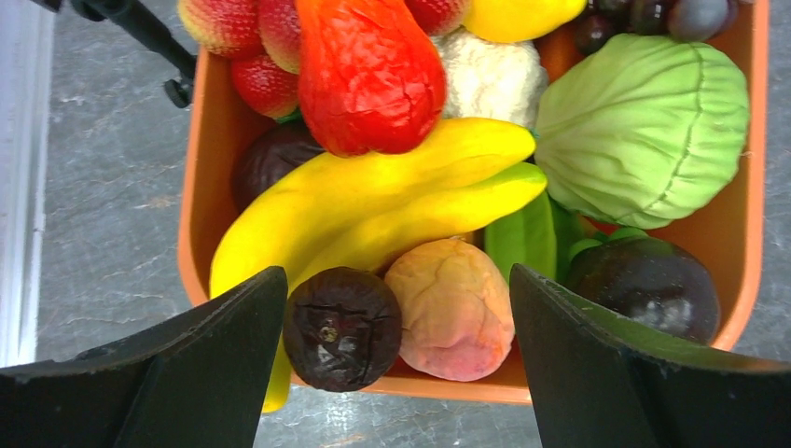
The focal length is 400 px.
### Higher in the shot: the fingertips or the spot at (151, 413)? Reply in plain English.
The fingertips are higher in the shot.

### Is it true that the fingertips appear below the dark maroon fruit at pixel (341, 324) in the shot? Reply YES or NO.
NO.

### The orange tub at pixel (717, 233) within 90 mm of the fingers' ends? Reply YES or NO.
NO

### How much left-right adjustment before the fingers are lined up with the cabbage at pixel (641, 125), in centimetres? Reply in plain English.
I need to move sideways to line up with the cabbage at pixel (641, 125), and the move is 10.5 cm right.

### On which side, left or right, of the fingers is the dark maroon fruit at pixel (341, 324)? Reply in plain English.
The side of the gripper that the dark maroon fruit at pixel (341, 324) is on is the left.

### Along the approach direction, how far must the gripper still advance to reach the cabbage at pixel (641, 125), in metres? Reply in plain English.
Ignoring sideways offset, the cabbage at pixel (641, 125) is ahead of the fingertips along the approach axis by 0.061 m.

